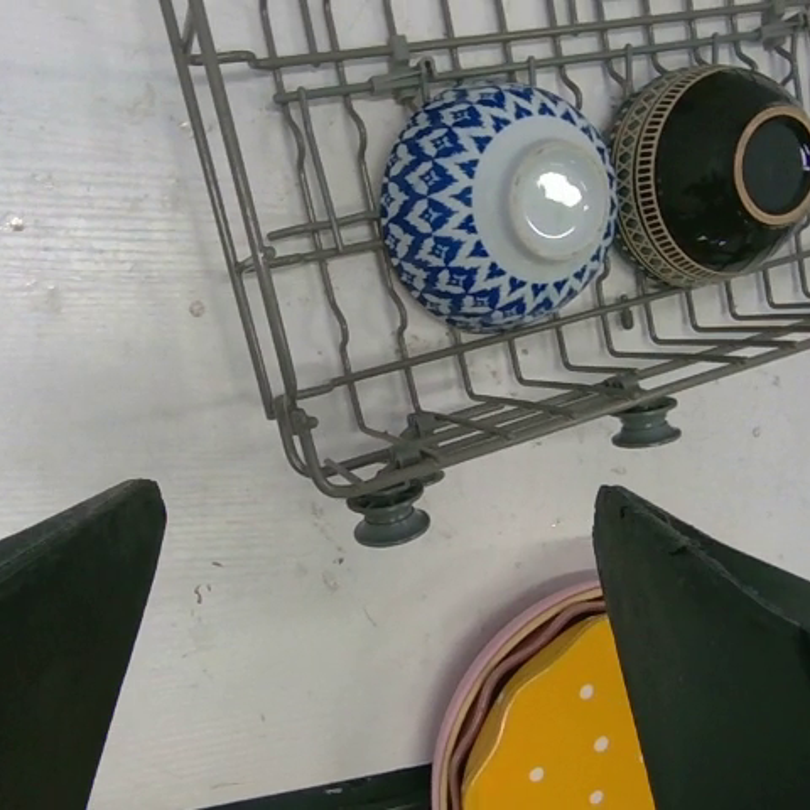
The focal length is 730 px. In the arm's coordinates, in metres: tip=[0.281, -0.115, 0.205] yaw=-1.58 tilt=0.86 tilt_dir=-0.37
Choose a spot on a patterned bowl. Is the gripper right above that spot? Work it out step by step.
Patterned bowl: at (496, 194)
Spot straight below the gripper: (229, 409)
Gap right in the picture ≈ 0.099 m
Gap up in the picture ≈ 0.092 m
Picture right, in the arm's axes = (cos(yaw), sin(yaw)) = (cos(-1.58), sin(-1.58)) = (-0.009, -1.000)
Picture up, in the arm's axes = (-sin(yaw), cos(yaw)) = (1.000, -0.009)
Move = gap right × picture right + gap up × picture up = 0.099 × (-0.009, -1.000) + 0.092 × (1.000, -0.009) = (0.091, -0.100) m
Target = tip + move = (0.281, -0.115) + (0.091, -0.100) = (0.372, -0.215) m
Length of the move = √(0.091² + (-0.100)²) = 0.135 m
Lined up (within 0.02 m)? 0.135 ≥ 0.02, so no
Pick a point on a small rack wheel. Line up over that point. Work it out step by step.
Small rack wheel: at (645, 431)
Spot straight below the gripper: (229, 409)
Gap right in the picture ≈ 0.164 m
Gap up in the picture ≈ -0.006 m
Picture right, in the arm's axes = (cos(yaw), sin(yaw)) = (cos(-1.58), sin(-1.58)) = (-0.009, -1.000)
Picture up, in the arm's axes = (-sin(yaw), cos(yaw)) = (1.000, -0.009)
Move = gap right × picture right + gap up × picture up = 0.164 × (-0.009, -1.000) + (-0.006) × (1.000, -0.009) = (-0.007, -0.164) m
Target = tip + move = (0.281, -0.115) + (-0.007, -0.164) = (0.274, -0.279) m
Length of the move = √((-0.007)² + (-0.164)²) = 0.164 m
Lined up already (within 0.02 m)? 0.164 ≥ 0.02, so no
